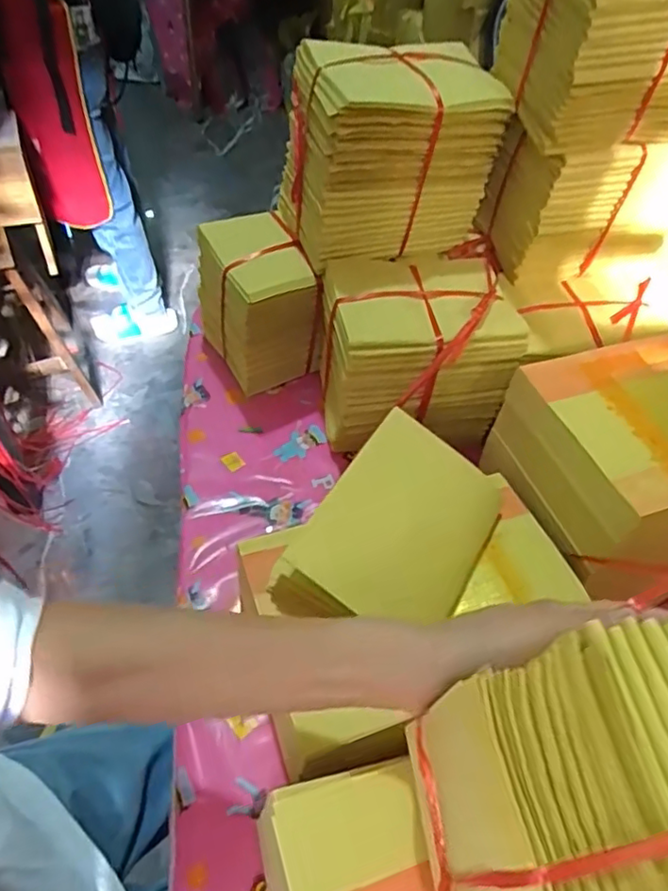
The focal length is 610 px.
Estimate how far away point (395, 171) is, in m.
0.517
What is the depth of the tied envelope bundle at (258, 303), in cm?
65.4
